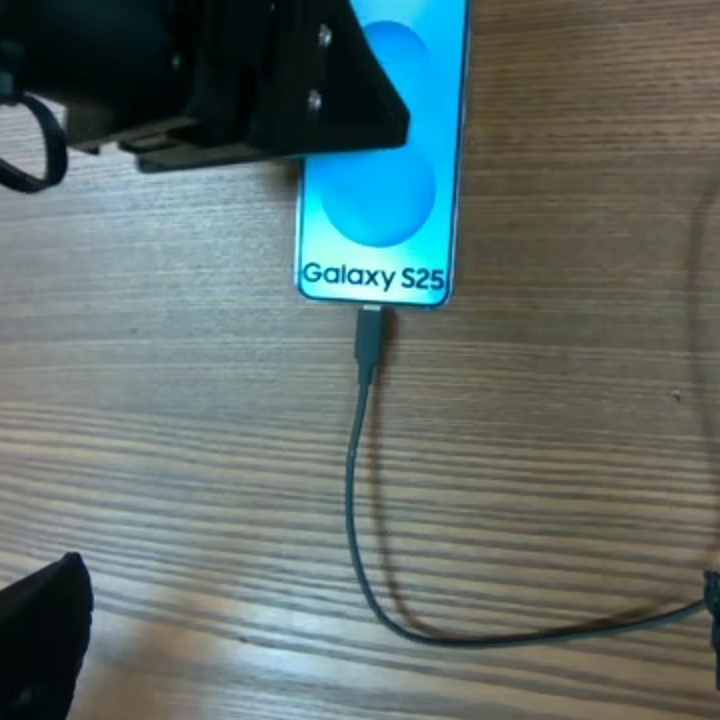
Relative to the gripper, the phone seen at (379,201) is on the left.
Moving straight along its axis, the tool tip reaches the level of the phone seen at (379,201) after 22 centimetres.
